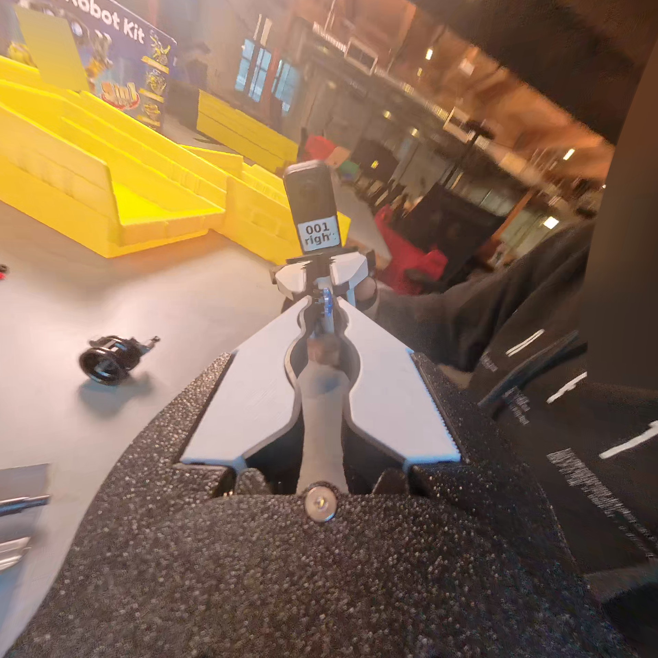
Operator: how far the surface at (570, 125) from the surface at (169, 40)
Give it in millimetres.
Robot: Approximately 5490 millimetres.
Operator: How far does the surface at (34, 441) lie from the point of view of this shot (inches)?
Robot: I'd estimate 6.2 inches.
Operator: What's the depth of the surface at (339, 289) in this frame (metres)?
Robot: The depth is 0.157 metres.
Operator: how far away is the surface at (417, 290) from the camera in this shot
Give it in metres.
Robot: Roughly 1.062 metres from the viewpoint.
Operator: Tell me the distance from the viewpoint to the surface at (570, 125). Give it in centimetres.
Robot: That's 385.1 centimetres.
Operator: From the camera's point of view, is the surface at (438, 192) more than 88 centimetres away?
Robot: Yes.
